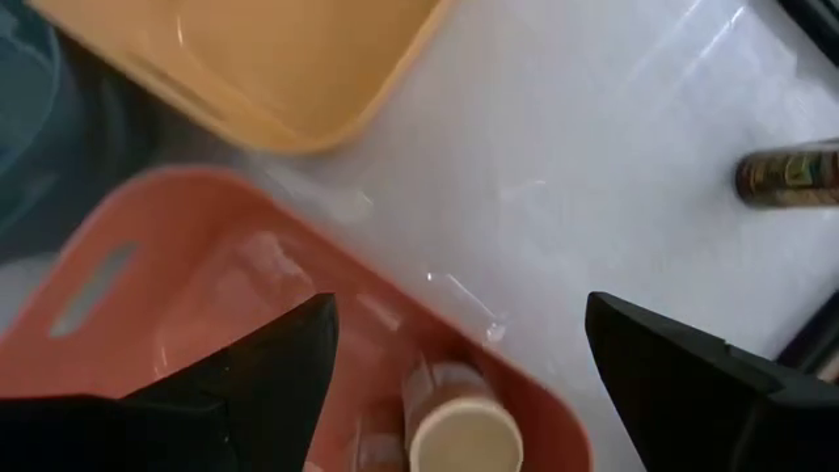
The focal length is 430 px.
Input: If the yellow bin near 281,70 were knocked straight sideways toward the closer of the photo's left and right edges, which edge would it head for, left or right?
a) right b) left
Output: b
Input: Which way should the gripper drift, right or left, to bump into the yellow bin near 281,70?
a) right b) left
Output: b
